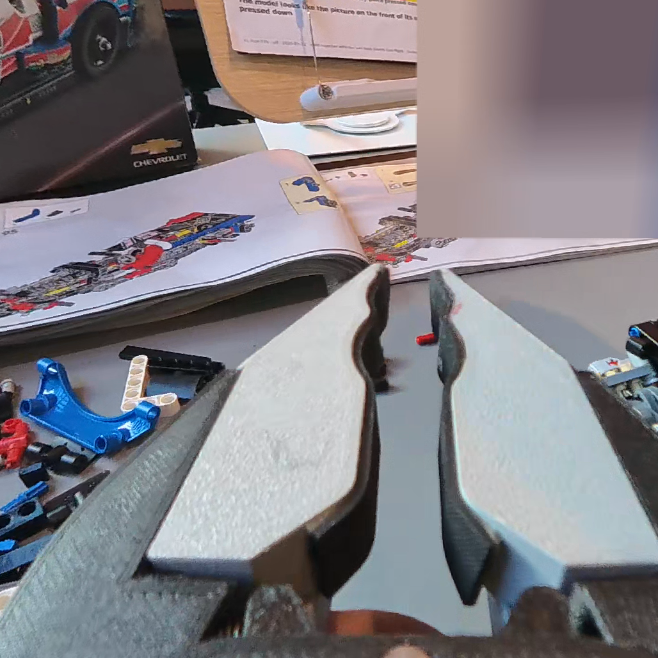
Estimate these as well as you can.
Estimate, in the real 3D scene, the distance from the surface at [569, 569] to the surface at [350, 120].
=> 593 mm
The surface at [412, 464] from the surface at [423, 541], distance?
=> 35 mm
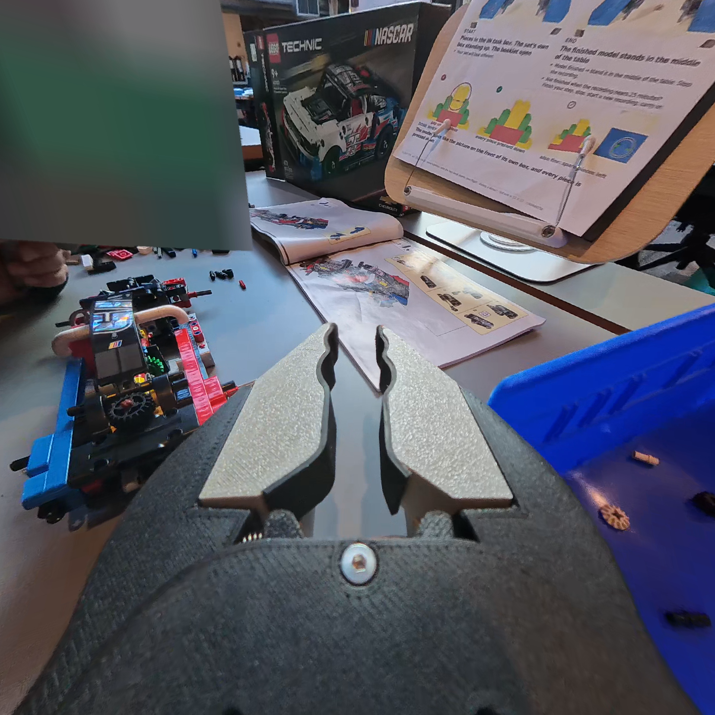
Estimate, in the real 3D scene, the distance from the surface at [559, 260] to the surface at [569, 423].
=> 359 mm
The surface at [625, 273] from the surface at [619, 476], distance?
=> 337 mm
